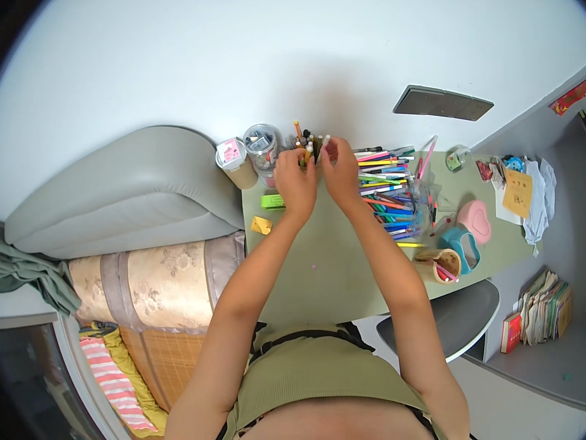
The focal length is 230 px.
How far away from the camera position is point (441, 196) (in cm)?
58.2

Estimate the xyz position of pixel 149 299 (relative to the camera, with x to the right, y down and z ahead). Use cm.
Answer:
(-59.6, 31.9, 74.1)

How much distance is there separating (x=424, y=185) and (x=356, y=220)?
1.103 feet

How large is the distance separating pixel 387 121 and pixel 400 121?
0.031 meters

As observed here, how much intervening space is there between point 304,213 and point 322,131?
20.6cm

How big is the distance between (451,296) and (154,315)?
114.4cm

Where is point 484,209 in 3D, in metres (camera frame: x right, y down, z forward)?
(0.567, -0.033, 0.491)

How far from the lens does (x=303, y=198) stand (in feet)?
1.310

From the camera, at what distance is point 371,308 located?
1.687ft

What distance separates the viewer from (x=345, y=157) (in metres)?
0.393

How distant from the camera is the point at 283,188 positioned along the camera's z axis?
0.416 meters

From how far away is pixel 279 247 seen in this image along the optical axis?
14.96 inches

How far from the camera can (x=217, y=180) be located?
0.476 meters

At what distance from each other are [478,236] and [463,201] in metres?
0.137

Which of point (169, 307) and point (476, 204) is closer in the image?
point (476, 204)

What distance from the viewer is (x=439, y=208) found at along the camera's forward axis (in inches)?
22.39

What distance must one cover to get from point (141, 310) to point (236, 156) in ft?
2.634

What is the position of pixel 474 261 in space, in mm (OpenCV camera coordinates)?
(497, 116, 466)

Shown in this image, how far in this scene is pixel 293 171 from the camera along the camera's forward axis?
395 millimetres
